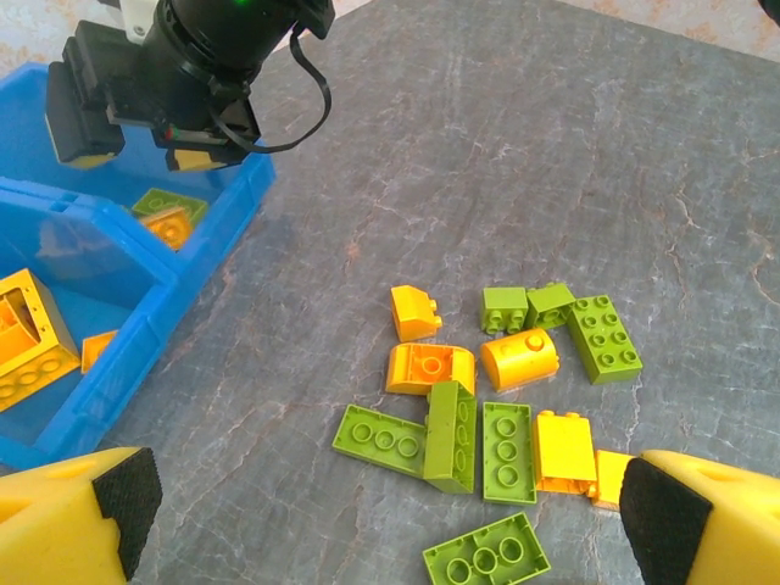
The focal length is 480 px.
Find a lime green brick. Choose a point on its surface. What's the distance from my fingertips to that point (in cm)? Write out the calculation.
Where the fingertips would meet: at (390, 471), depth ≈ 9.4 cm
Lime green brick: at (451, 438), depth ≈ 29.1 cm
Ahead = object depth − fingertip depth = 29.1 − 9.4 = 19.7 cm
Right of the fingertips ≈ 4.0 cm
Down from the fingertips ≈ 5.3 cm
Total distance = √(ahead² + right² + down²) = √(19.7² + 4.0² + 5.3²) = 20.8 cm
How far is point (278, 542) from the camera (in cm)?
29.4
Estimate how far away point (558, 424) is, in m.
0.297
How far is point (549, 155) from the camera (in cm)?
50.1
